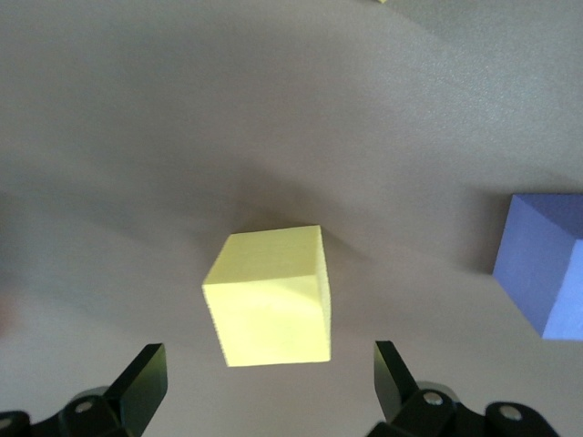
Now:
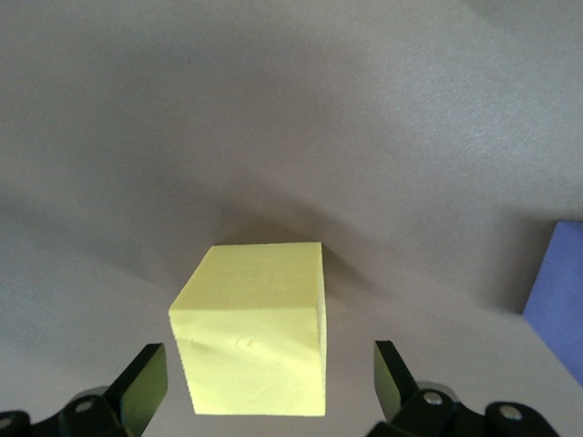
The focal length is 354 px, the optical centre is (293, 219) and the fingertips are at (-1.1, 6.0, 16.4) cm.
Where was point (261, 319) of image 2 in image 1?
[275, 287]
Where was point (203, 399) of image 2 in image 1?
[234, 354]
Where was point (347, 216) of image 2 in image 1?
[339, 201]
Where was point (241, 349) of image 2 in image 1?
[261, 312]
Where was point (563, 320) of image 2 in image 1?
[518, 274]
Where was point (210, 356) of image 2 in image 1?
[237, 319]
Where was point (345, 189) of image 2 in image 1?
[336, 179]
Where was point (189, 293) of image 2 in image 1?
[217, 271]
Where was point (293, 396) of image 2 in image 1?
[304, 347]
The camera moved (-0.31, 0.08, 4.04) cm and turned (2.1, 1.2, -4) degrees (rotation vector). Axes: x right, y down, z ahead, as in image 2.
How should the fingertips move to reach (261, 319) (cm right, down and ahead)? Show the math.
In image 1: (275, 287)
Lens distortion: small
Corrected for the turn = (275, 287) rotated by (-2.1, -1.2, 4) degrees = (262, 299)
Parallax in y = 299 - 319 = -20 px
Pixels from centre = 299 - 219 = 80 px
Depth = (focal length · move down - pixels from centre · move ahead) / parallax = (354 · 0.08 - 80 · 4.04) / (-20) = (28.32 - 323.2) / (-20) = -294.88 / (-20) = 14.7 cm
Right of the camera = (x - centre x) · depth / focal length = (261 - 293) · 14.7 / 354 = -1.3 cm
Down from the camera = (y - centre y) · depth / focal length = (319 - 219) · 14.7 / 354 = 4.2 cm
From the fingertips = (right, down, depth) - fingertips = (-1.3, 4.2, 14.7) - (-1.1, 6.0, 16.4) = (-0.2, -1.8, -1.7) cm
Between the fingers? no
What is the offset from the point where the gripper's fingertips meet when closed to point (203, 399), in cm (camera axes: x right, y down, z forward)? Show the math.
In image 1: (234, 354)
Lens distortion: small
Corrected for the turn = (234, 354) rotated by (-2.1, -1.2, 4) degrees = (216, 365)
Parallax in y = 365 - 399 = -34 px
Pixels from centre = 365 - 219 = 146 px
Depth = (focal length · move down - pixels from centre · move ahead) / parallax = (354 · 0.08 - 146 · 4.04) / (-34) = (28.32 - 589.84) / (-34) = -561.52 / (-34) = 16.5 cm
Right of the camera = (x - centre x) · depth / focal length = (203 - 293) · 16.5 / 354 = -4.2 cm
Down from the camera = (y - centre y) · depth / focal length = (399 - 219) · 16.5 / 354 = 8.4 cm
From the fingertips = (right, down, depth) - fingertips = (-4.2, 8.4, 16.5) - (-1.1, 6.0, 16.4) = (-3.1, 2.4, 0.1) cm
Between the fingers? no
